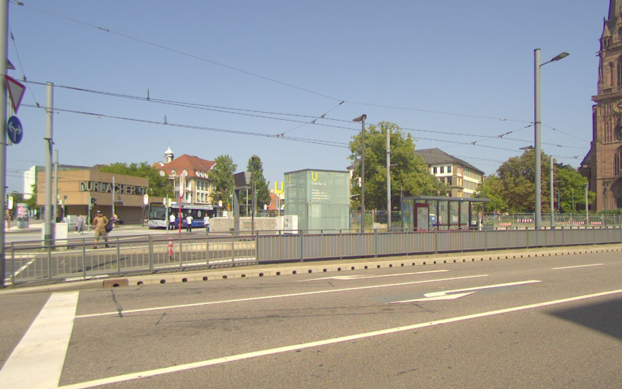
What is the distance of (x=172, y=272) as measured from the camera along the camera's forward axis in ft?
31.4

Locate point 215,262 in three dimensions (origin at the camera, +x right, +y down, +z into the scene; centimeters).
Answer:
(-264, 182, 1082)

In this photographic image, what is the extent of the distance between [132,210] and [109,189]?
7.67 m

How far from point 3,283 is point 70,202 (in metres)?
59.4

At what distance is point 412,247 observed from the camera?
14.2 metres

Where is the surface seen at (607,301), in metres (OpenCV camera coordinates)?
(4.96, 1.72, 6.54)

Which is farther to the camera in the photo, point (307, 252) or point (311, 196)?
point (311, 196)

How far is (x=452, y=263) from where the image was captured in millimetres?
12392

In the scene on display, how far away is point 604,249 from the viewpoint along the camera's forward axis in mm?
18342

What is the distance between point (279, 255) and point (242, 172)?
976cm

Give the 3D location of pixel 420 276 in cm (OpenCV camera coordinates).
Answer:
(268, 193, 956)

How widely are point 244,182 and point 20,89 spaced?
39.8ft

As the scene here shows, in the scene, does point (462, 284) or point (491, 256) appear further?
point (491, 256)

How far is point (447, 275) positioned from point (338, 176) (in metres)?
16.7

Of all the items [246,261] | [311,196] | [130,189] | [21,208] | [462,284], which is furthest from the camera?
[130,189]

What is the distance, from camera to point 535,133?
18403 millimetres

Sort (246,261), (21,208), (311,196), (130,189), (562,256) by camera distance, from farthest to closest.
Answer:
(130,189), (21,208), (311,196), (562,256), (246,261)

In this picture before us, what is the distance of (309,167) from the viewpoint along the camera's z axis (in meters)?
24.6

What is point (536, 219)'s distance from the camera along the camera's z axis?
59.8ft

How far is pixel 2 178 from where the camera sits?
27.6 ft

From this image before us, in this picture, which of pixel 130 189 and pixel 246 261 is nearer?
pixel 246 261

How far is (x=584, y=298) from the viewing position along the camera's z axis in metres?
6.75

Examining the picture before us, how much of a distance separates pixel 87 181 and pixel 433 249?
2121 inches
